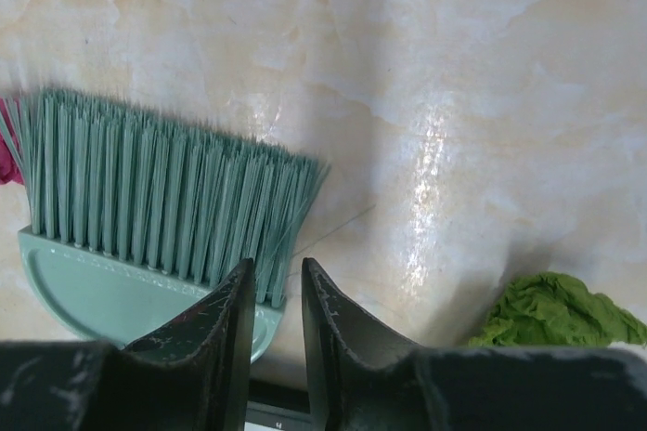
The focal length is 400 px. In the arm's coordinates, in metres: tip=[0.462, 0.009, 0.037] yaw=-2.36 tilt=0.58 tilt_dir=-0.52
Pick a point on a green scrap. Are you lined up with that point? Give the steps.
Green scrap: at (547, 312)
Going straight down, the gripper lands at: (284, 252)
Error right in the picture ≈ 0.089 m
Error up in the picture ≈ -0.004 m
Picture right, in the arm's axes = (cos(yaw), sin(yaw)) = (cos(-2.36), sin(-2.36)) = (-0.710, -0.704)
Picture up, in the arm's axes = (-sin(yaw), cos(yaw)) = (0.704, -0.710)
Move = error right × picture right + error up × picture up = 0.089 × (-0.710, -0.704) + (-0.004) × (0.704, -0.710) = (-0.066, -0.060) m
Goal = tip + move = (0.462, 0.009) + (-0.066, -0.060) = (0.396, -0.051) m
Length of the move = √((-0.066)² + (-0.060)²) = 0.089 m
Lined up (within 0.02 m)? 0.089 ≥ 0.02, so no
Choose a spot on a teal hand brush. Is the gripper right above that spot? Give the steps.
Teal hand brush: at (166, 198)
Going straight down, the gripper lands at: (284, 252)
Error right in the picture ≈ -0.050 m
Error up in the picture ≈ 0.020 m
Picture right, in the arm's axes = (cos(yaw), sin(yaw)) = (cos(-2.36), sin(-2.36)) = (-0.710, -0.704)
Picture up, in the arm's axes = (-sin(yaw), cos(yaw)) = (0.704, -0.710)
Move = error right × picture right + error up × picture up = -0.050 × (-0.710, -0.704) + 0.020 × (0.704, -0.710) = (0.050, 0.021) m
Goal = tip + move = (0.462, 0.009) + (0.050, 0.021) = (0.512, 0.030) m
Length of the move = √(0.050² + 0.021²) = 0.054 m
Lined up (within 0.02 m)? 0.054 ≥ 0.02, so no
